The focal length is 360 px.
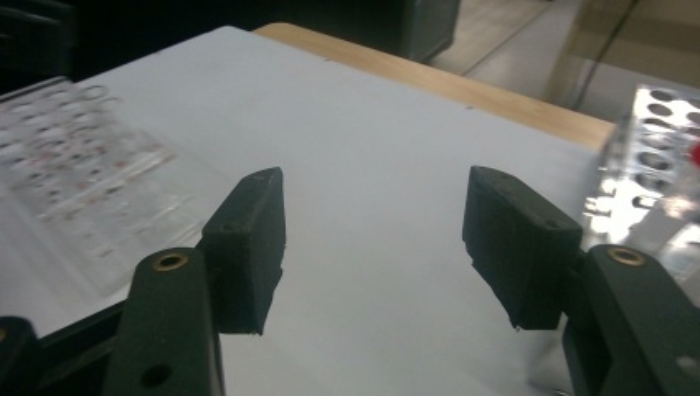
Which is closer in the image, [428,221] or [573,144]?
[428,221]

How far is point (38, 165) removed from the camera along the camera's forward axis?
0.22 m

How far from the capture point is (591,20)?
1205mm

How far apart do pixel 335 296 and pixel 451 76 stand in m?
0.37

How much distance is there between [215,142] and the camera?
34.8 centimetres

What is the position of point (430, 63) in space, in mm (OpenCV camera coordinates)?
(452, -755, 2011)

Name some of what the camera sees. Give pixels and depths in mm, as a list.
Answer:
- plate [73,157]: 224 mm

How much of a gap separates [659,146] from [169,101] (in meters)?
0.44

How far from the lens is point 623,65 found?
3.931 ft

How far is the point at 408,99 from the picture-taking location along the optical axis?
406 mm

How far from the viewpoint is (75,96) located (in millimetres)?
272

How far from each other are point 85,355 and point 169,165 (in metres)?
0.29

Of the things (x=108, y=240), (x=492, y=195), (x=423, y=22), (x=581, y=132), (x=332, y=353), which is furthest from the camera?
(x=423, y=22)

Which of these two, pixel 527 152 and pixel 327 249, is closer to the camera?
pixel 327 249

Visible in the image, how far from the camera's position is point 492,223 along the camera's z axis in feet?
0.29

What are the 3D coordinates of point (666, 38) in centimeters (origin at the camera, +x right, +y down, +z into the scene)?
(97.5, -49.1, 110.1)

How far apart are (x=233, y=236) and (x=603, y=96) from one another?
2169mm

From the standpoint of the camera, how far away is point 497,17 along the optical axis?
2546mm
